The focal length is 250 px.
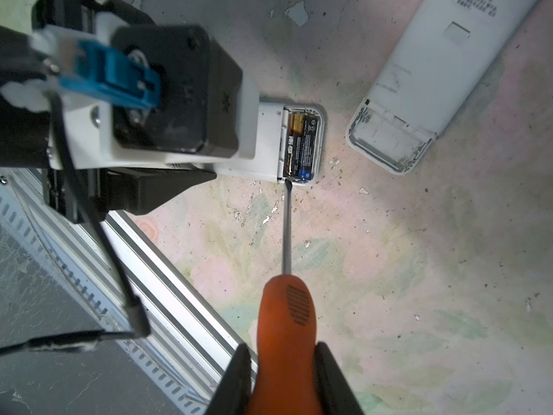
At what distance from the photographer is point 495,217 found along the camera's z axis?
0.18 metres

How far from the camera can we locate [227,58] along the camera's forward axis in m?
0.08

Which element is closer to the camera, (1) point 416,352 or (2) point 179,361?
(1) point 416,352

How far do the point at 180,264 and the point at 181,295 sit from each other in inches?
1.36

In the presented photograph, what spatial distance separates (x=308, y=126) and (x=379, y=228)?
9.5 cm

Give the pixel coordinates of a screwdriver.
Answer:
(284, 326)

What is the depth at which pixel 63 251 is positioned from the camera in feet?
0.93

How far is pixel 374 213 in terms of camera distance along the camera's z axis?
0.654 feet

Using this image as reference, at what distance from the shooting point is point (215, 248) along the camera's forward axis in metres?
0.24

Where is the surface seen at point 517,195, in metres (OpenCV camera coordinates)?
(0.170, -0.008, 0.175)

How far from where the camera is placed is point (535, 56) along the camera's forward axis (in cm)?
15.6

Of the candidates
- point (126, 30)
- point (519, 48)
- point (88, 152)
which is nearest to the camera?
point (126, 30)

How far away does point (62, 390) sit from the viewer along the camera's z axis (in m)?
0.34

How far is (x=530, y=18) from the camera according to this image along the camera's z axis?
15.3 cm

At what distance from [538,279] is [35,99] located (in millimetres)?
301

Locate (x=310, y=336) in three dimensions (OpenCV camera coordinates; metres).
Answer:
(0.012, 0.041, 0.085)

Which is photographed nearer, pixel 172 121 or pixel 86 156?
pixel 172 121

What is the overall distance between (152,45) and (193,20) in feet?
0.53
